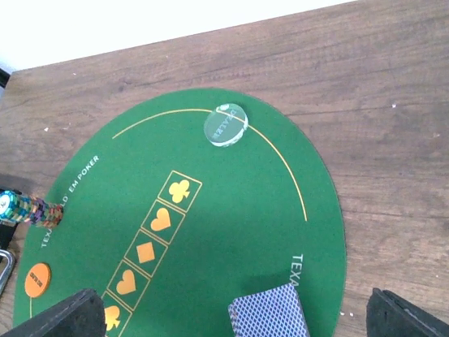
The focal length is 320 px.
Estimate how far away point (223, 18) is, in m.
0.48
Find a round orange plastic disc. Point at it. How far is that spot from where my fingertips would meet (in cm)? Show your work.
Where the fingertips would meet: at (235, 309), depth ≈ 9.5 cm
Round orange plastic disc: at (40, 275), depth ≈ 46.5 cm
Forward = object depth − fingertip depth = 46.5 − 9.5 = 37.0 cm
Right of the fingertips ≈ -28.4 cm
Down from the fingertips ≈ 8.5 cm
Distance = √(forward² + right² + down²) = √(37.0² + (-28.4)² + 8.5²) = 47.4 cm
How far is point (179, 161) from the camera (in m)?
0.44
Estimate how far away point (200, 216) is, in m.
0.39
